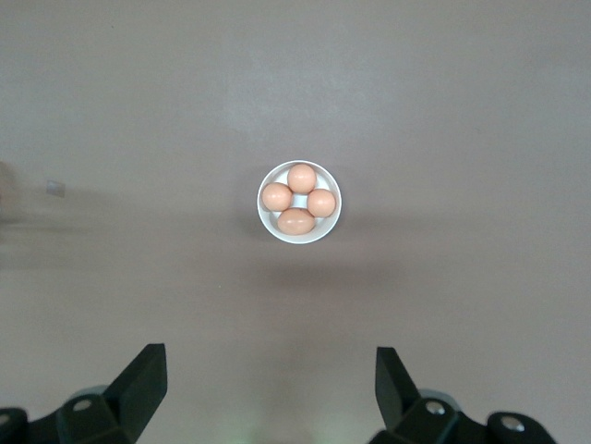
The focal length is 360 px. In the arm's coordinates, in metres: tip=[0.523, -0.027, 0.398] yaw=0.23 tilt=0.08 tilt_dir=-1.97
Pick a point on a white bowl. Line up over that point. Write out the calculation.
White bowl: pixel (327, 227)
Going straight down, the gripper lands at: (299, 220)
Offset right in the picture ≈ 0.039 m
Offset up in the picture ≈ -0.011 m
Picture right, in the arm's axes = (cos(yaw), sin(yaw)) = (cos(0.23), sin(0.23)) = (0.974, 0.228)
Picture up, in the arm's axes = (-sin(yaw), cos(yaw)) = (-0.228, 0.974)
Move = offset right × picture right + offset up × picture up = 0.039 × (0.974, 0.228) + (-0.011) × (-0.228, 0.974) = (0.040, -0.002) m
Goal = tip + move = (0.523, -0.027) + (0.040, -0.002) = (0.563, -0.029) m
Length of the move = √(0.040² + (-0.002)²) = 0.040 m
Lined up to begin with (within 0.02 m)? 0.040 ≥ 0.02, so no
